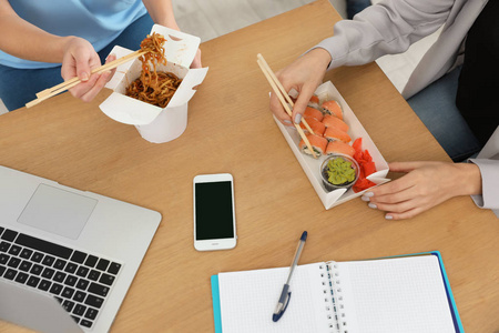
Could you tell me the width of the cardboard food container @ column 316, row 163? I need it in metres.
Close to 0.126 m.
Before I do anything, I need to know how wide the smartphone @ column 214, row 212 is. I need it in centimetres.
roughly 6.6 cm
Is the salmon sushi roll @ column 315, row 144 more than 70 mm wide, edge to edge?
nope
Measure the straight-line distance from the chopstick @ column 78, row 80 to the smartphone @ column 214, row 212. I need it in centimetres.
Somewhere around 30.9 cm.
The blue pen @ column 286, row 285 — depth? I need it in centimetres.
91.5 cm from the camera.
